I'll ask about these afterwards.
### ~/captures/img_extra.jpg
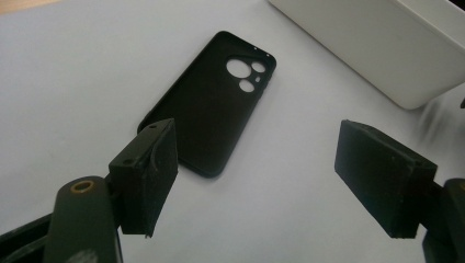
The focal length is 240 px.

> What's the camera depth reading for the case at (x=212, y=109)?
Approximately 229 mm.
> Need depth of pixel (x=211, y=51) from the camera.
Approximately 269 mm.
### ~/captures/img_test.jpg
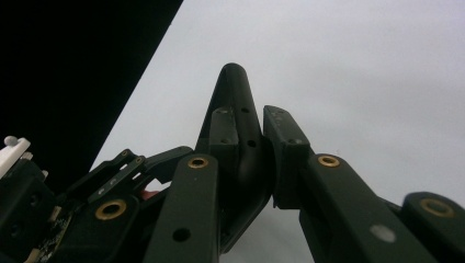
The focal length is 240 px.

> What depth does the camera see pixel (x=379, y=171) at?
Approximately 173 mm.
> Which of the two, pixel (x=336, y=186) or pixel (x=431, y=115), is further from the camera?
Pixel (x=431, y=115).
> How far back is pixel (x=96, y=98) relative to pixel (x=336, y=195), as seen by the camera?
Approximately 810 mm.
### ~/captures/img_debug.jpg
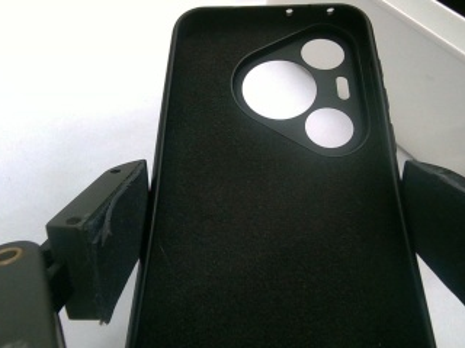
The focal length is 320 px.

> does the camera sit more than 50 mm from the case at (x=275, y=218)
Yes.
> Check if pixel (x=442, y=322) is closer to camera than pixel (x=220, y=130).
No.
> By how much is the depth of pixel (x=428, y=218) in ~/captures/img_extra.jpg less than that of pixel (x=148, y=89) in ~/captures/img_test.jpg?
373 mm.
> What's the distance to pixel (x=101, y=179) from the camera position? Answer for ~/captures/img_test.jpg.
Approximately 179 mm.
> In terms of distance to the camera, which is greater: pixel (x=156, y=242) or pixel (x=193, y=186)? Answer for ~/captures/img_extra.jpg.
Pixel (x=193, y=186).
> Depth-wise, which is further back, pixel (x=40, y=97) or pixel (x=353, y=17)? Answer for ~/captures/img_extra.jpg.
Pixel (x=353, y=17).
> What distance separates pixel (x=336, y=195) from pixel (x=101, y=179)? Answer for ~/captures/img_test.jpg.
Approximately 173 mm.
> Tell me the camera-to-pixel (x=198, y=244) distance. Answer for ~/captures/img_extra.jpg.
Approximately 172 mm.
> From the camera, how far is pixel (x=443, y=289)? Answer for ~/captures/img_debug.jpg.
Approximately 207 mm.
